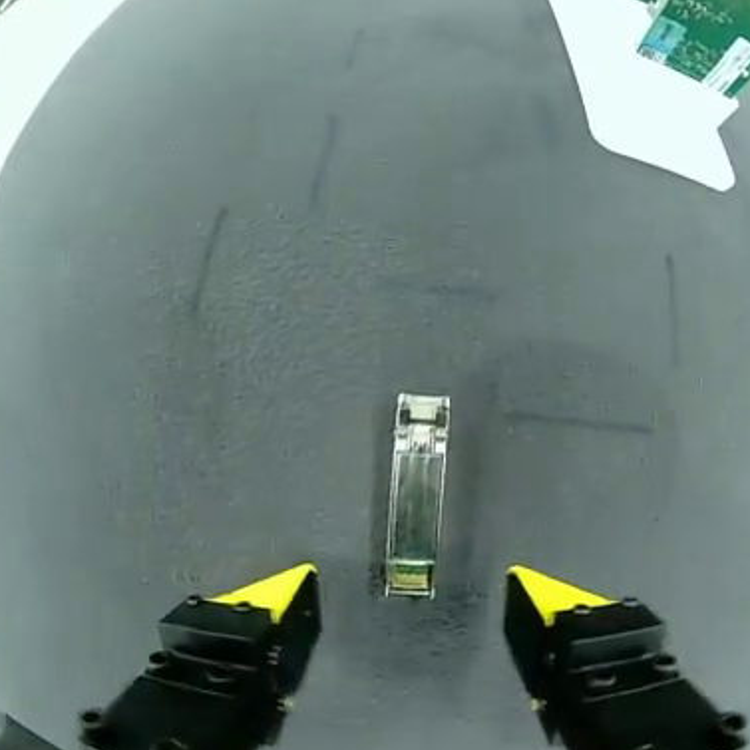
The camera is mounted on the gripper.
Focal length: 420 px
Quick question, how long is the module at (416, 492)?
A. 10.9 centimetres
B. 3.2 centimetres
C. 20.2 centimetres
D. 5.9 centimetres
D
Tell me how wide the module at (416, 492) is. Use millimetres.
15 millimetres.
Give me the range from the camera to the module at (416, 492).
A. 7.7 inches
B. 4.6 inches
B
